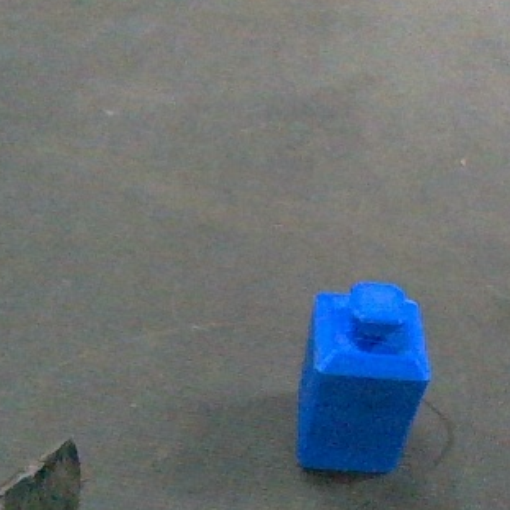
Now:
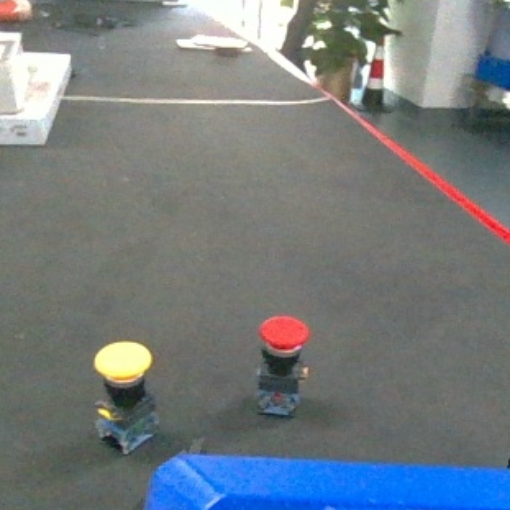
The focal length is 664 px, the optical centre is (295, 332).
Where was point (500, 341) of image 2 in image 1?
out of view
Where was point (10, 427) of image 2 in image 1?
[476, 263]
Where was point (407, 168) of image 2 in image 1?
out of view
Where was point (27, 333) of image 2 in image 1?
[466, 161]
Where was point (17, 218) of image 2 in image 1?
[424, 32]
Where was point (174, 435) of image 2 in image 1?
out of view
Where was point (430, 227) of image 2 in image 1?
out of view
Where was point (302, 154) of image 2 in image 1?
out of view
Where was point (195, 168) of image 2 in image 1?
out of view
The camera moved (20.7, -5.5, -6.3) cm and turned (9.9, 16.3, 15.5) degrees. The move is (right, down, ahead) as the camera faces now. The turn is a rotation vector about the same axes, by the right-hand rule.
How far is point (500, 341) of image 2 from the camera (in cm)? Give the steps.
Match in image 1: out of view, so can't triangulate
Estimated depth ≈ 69.0 cm
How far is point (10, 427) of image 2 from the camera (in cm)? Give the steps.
Match in image 1: (476, 263)
Lens distortion: small
Corrected for the turn = (476, 263) rotated by (-9.9, -16.3, -15.5) degrees = (275, 359)
Shift in x = 275 − 10 = 265 px
Pixels from centre = 275 − 295 = -20 px
Depth = (focal length × move right − pixels from centre × move ahead) ÷ shift = (664 × 20.7 − (-20) × (-6.3)) ÷ 265 = (13744.8 − 126) ÷ 265 = 13618.8 ÷ 265 = 51.4 cm
